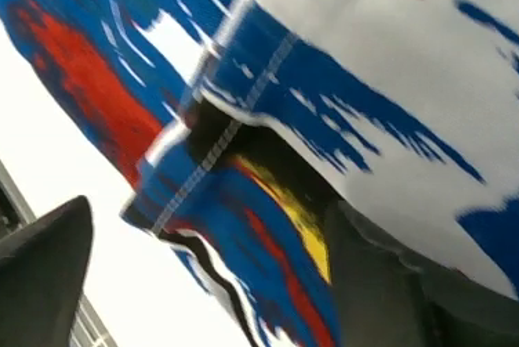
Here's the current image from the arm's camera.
How far in front of the tool tip does the cloth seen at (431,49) sit along the gripper's pointing direction, ignoring sideways offset? Tell me briefly.
About 0.9 cm.
is the gripper right of the cloth
(Y/N)
N
